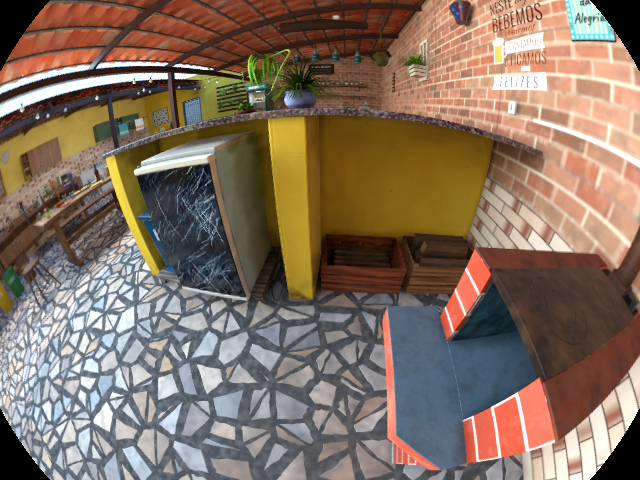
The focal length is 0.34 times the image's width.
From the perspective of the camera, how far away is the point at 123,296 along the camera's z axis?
1279 mm

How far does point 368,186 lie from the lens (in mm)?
1373

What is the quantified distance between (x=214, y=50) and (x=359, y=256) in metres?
4.169

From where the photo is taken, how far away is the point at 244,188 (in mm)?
1133

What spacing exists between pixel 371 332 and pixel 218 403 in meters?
0.923

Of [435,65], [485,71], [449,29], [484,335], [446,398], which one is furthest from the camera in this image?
[435,65]

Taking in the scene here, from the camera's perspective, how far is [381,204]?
1.434m

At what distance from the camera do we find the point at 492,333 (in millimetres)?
443

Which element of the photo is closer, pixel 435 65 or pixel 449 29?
pixel 449 29

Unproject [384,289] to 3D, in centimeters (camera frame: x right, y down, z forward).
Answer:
(42.5, 32.6, 136.7)

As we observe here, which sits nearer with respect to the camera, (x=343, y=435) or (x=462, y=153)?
(x=343, y=435)

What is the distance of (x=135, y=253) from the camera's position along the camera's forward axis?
69.71 inches

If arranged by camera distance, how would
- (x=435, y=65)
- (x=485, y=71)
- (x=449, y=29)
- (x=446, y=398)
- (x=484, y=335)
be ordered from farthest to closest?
(x=435, y=65) → (x=449, y=29) → (x=485, y=71) → (x=484, y=335) → (x=446, y=398)

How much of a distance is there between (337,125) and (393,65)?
4.122 m

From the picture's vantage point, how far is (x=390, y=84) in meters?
3.960

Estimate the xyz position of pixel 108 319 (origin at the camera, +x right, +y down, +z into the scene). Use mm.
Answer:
(-1682, 632, 1062)

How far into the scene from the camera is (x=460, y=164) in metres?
1.183

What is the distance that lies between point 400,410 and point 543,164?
125.1 cm

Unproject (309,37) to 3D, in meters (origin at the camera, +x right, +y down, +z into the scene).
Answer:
(-0.200, -3.867, 2.884)

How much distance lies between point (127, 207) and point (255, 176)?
3.300ft

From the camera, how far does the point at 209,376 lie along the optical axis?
89.6cm

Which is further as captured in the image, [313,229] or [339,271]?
[339,271]

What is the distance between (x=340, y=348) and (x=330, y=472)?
2.196 ft
